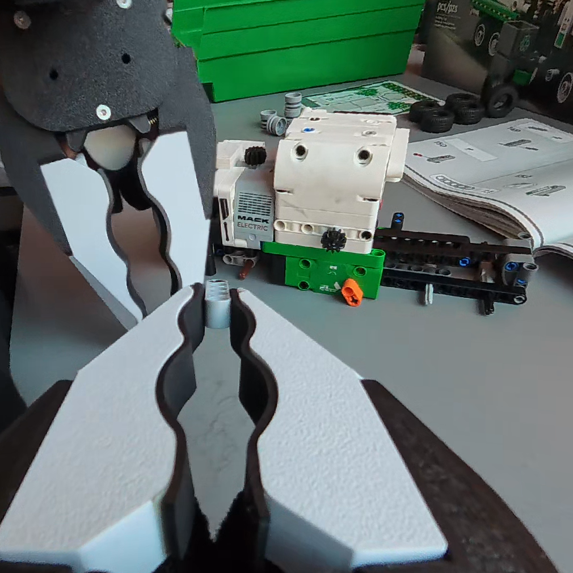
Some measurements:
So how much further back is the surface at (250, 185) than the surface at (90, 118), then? by 7.8 cm
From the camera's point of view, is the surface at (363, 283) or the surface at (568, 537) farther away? The surface at (363, 283) sits farther back.
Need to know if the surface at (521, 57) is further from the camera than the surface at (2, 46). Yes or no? yes
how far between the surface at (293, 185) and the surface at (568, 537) It's about 19.5 cm.
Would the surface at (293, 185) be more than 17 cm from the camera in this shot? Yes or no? yes
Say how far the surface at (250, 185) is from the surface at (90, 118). Around 9.9 cm.
